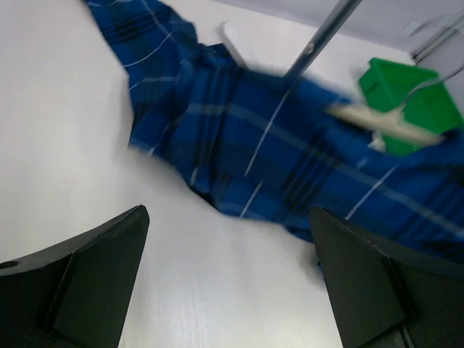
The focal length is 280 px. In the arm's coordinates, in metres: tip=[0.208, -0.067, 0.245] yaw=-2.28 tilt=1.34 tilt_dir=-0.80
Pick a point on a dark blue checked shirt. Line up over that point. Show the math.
Dark blue checked shirt: at (255, 145)
Going straight down, the gripper lands at: (162, 271)
Gap right in the picture ≈ 0.070 m
Gap up in the picture ≈ 0.123 m
Picture right, in the arm's axes = (cos(yaw), sin(yaw)) = (cos(-2.28), sin(-2.28)) = (-0.651, -0.759)
Picture up, in the arm's axes = (-sin(yaw), cos(yaw)) = (0.759, -0.651)
Move = gap right * picture right + gap up * picture up = 0.070 * (-0.651, -0.759) + 0.123 * (0.759, -0.651) = (0.048, -0.133) m
New position = tip + move = (0.208, -0.067) + (0.048, -0.133) = (0.256, -0.200) m
Distance to move = sqrt(0.048^2 + (-0.133)^2) = 0.141 m
Lined up before moving (within 0.02 m)? 0.141 >= 0.02, so no
